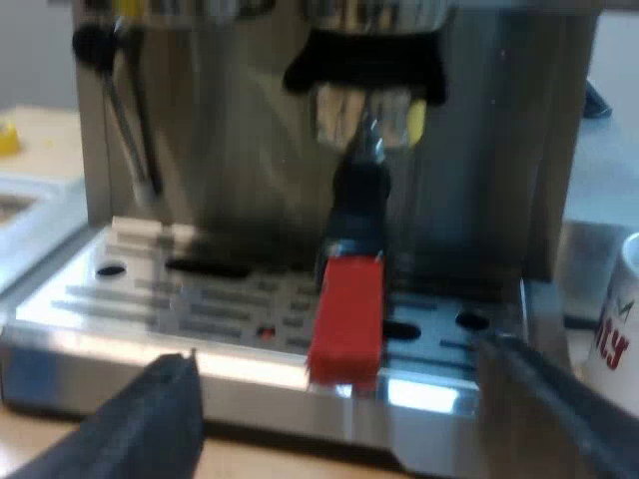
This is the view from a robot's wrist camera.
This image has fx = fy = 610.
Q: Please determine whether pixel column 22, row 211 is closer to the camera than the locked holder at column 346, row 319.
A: no
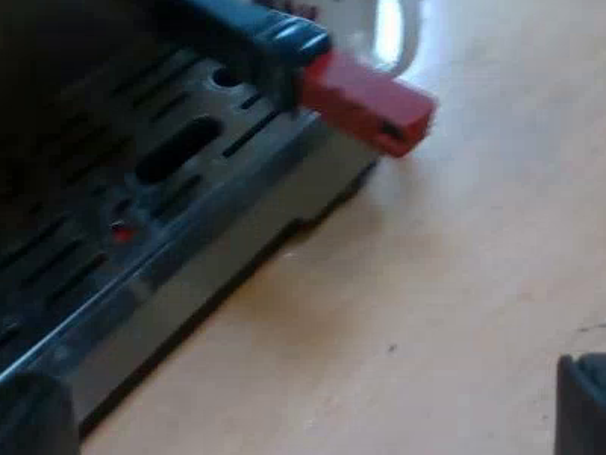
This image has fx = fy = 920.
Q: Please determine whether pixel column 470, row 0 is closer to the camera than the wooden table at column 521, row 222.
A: no
